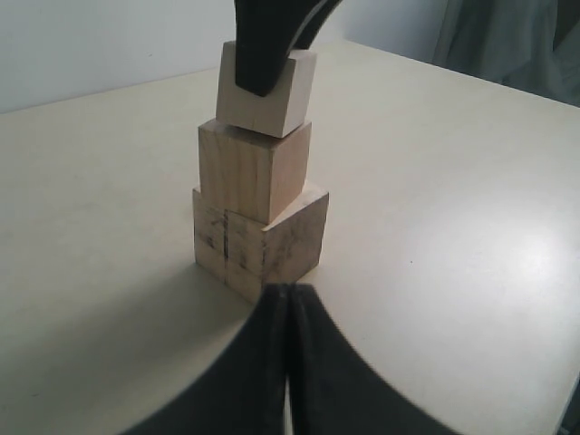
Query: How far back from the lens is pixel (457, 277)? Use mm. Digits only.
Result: 409
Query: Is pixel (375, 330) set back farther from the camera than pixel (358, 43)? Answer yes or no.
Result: No
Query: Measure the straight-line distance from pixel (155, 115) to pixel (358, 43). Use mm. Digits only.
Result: 670
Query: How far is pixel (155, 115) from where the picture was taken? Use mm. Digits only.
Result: 655
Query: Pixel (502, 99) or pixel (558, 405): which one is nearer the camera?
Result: pixel (558, 405)
